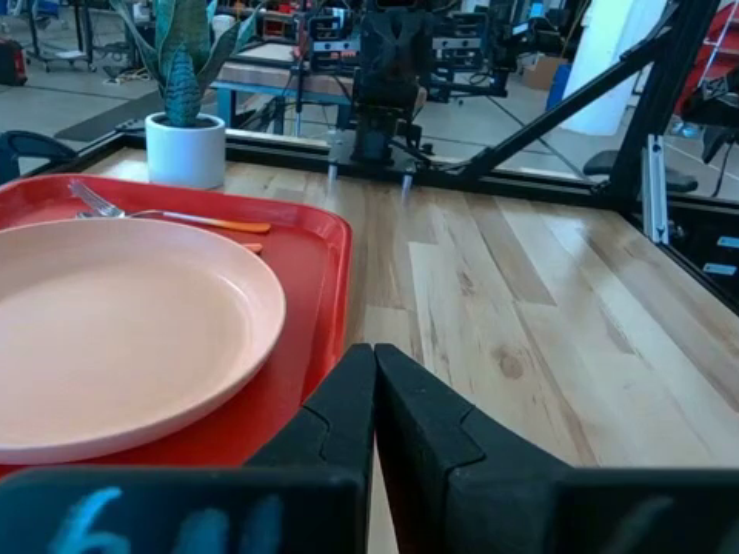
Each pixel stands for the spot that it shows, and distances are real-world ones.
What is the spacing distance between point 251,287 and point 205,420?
0.119 metres

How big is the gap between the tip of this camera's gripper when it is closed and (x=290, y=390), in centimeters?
22.0

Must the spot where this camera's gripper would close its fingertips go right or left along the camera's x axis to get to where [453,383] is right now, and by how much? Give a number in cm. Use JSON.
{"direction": "right", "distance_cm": 5.6}

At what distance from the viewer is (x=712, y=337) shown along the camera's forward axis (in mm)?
457

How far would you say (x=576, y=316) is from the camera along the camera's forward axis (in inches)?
18.04

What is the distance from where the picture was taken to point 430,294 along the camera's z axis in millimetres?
454

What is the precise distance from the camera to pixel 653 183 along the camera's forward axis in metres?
0.682

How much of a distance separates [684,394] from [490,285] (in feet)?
0.576

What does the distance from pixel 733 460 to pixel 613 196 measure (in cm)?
48.8

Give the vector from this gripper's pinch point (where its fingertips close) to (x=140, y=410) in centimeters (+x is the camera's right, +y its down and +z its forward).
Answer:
(-13.2, 5.6, 16.3)

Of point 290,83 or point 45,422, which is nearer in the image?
point 45,422

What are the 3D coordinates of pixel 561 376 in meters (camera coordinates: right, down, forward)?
(0.139, 0.073, 0.375)

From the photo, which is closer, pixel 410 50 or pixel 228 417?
pixel 228 417

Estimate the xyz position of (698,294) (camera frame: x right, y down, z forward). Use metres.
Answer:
(0.336, 0.018, 0.535)

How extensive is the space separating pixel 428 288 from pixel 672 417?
0.206 meters

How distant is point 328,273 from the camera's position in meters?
0.454

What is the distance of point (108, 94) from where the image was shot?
15.456 feet

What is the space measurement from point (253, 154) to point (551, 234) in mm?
424

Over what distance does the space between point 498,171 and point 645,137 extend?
19.4cm

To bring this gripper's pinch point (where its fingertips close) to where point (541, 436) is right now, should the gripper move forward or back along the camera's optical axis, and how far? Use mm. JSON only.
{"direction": "forward", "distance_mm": 206}

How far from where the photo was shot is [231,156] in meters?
0.721

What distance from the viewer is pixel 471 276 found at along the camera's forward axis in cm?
49.7

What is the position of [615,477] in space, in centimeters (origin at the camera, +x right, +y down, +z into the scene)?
(1.7, 1.4, 3.6)

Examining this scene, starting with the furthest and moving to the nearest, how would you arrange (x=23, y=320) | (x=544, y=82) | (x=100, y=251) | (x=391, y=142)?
(x=544, y=82), (x=391, y=142), (x=100, y=251), (x=23, y=320)

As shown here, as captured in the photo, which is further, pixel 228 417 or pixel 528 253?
pixel 528 253

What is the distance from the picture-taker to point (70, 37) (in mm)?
5276

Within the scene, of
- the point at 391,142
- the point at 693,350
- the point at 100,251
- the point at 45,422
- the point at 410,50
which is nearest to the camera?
the point at 45,422
